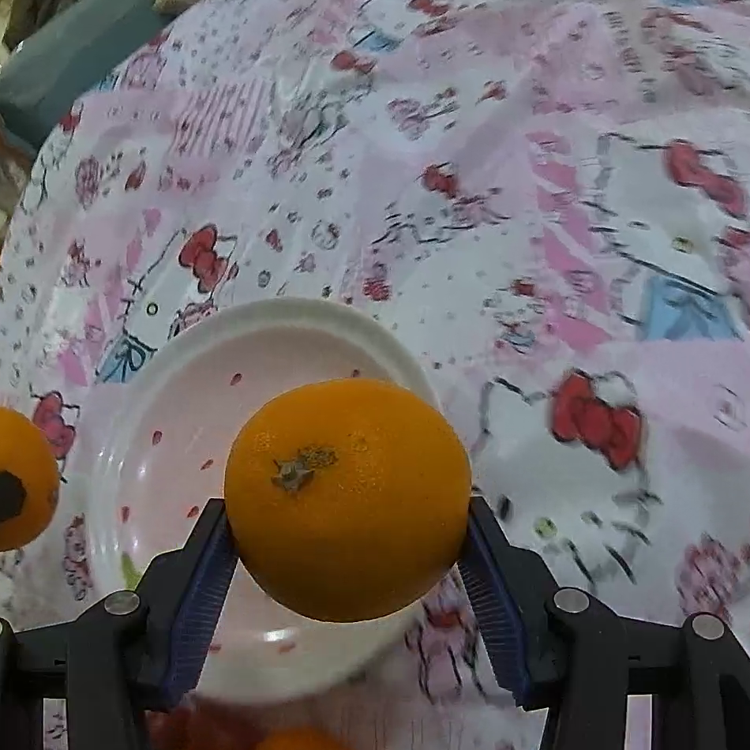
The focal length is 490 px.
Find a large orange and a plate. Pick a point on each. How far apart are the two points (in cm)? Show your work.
Large orange: at (346, 478), depth ≈ 10.2 cm
Plate: at (178, 420), depth ≈ 26.7 cm
Offset across the image ≈ 9.6 cm
Depth offset = 26.7 - 10.2 = 16.5 cm
Straight-line distance = √(offset across the image² + depth offset²) = √(9.6² + 16.5²) = 19.1 cm
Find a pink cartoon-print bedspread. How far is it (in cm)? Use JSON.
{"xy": [670, 210], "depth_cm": 19.7}
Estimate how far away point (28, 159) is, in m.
0.396
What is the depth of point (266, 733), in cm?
17.3
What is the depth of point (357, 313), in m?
0.237
